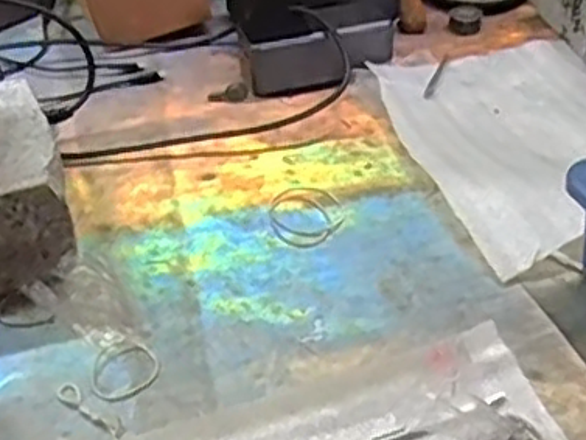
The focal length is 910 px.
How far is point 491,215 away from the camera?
0.608 metres

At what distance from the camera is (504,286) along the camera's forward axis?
57.8 centimetres

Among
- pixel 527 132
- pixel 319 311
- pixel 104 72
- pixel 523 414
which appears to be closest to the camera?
pixel 523 414

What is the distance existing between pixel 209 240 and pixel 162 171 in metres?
0.089

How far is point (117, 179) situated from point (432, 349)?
0.909ft

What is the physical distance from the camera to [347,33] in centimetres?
73.8

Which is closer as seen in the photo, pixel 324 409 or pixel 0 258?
pixel 324 409

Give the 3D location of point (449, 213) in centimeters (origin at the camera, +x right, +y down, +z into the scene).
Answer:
(10.9, -0.4, 63.1)

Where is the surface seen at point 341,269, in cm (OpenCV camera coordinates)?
(3.2, 3.2, 59.7)

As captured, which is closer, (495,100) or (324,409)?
(324,409)

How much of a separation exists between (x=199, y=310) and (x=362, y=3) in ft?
1.122

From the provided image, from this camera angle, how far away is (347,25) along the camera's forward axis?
2.429ft

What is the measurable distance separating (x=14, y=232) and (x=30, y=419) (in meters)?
0.117

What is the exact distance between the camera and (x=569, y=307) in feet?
1.848

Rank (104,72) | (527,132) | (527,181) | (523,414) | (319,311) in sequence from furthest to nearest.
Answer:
(104,72) > (527,132) > (527,181) > (319,311) > (523,414)

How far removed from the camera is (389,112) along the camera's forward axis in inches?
28.17

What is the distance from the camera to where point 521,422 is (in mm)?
480

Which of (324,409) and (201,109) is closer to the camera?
(324,409)

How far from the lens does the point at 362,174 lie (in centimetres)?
67.4

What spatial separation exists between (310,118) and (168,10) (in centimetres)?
18.2

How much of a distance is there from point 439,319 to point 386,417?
0.089 m

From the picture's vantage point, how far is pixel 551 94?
742 mm

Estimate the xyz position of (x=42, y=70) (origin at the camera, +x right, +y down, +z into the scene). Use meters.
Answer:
(-0.219, -0.131, 0.801)
